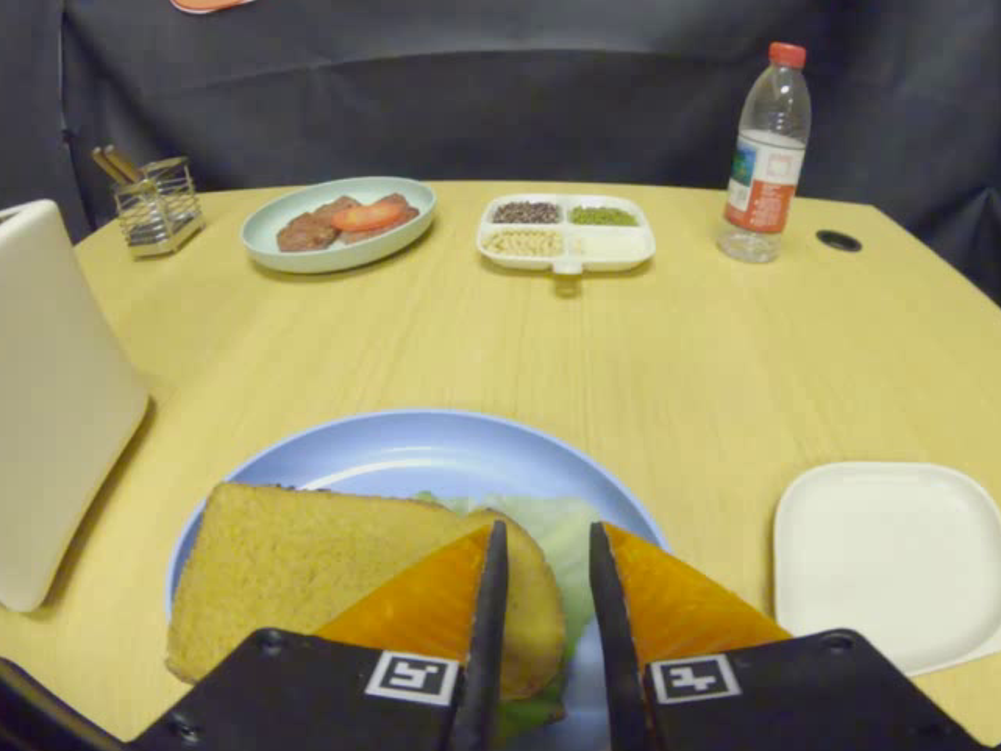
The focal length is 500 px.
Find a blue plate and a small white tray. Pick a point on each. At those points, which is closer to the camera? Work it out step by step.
Blue plate: at (400, 453), depth ≈ 22.7 cm
Small white tray: at (600, 247), depth ≈ 44.8 cm
Comparison: 22.7 < 44.8
Closer: blue plate
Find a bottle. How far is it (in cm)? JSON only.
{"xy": [775, 125], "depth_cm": 38.9}
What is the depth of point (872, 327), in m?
0.38
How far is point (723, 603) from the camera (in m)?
0.09
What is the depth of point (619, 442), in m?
0.26
